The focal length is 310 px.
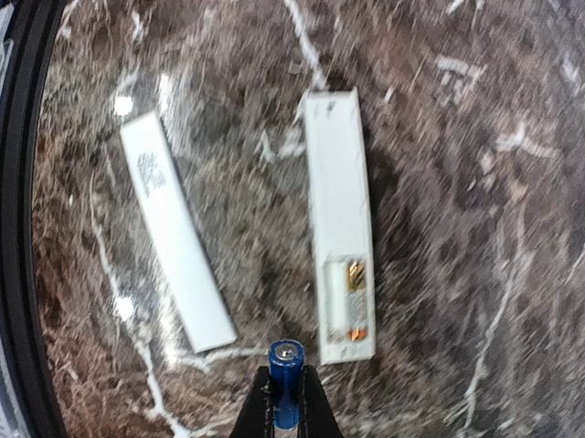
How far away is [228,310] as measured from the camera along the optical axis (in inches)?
7.16

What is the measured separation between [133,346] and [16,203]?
0.473 feet

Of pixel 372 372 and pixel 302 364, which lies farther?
pixel 372 372

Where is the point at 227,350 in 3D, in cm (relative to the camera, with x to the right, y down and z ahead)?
(-3.5, 8.2, 18.2)

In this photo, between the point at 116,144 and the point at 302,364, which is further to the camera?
the point at 116,144

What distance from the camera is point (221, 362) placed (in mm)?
182

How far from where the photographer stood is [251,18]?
182 mm

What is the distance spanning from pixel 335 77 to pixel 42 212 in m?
0.23

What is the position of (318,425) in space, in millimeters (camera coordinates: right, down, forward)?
(8, 47, 60)

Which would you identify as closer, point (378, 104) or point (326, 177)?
point (326, 177)

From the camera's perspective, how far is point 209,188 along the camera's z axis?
0.597 ft

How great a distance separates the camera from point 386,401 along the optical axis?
0.18 meters

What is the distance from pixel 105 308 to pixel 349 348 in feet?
0.52

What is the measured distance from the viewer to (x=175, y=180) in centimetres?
17.8

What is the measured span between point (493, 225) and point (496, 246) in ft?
0.05

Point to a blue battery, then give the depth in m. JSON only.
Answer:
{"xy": [286, 376], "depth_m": 0.084}

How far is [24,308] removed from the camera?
18.1 centimetres

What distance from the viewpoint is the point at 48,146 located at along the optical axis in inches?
7.15
